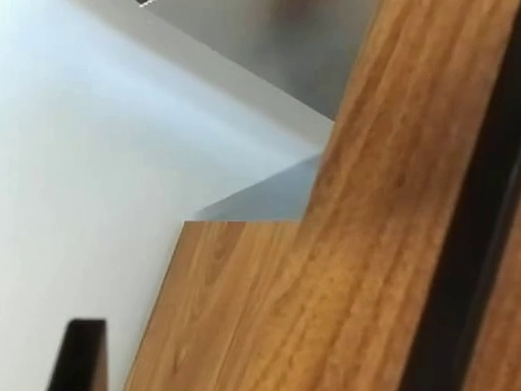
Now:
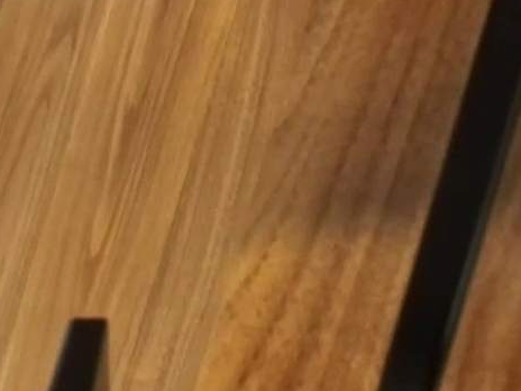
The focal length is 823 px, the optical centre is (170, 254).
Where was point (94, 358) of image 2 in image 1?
on the gripper
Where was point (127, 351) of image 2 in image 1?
out of view
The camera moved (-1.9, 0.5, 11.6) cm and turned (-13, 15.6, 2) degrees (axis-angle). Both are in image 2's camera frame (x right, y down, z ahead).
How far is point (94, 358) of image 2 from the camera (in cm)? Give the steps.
Same point in image 1: it moves with the camera, so can't triangulate
Estimated depth: about 13.9 cm
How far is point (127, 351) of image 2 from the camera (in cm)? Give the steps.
Same point in image 1: out of view, so can't triangulate
Estimated depth: about 50.5 cm
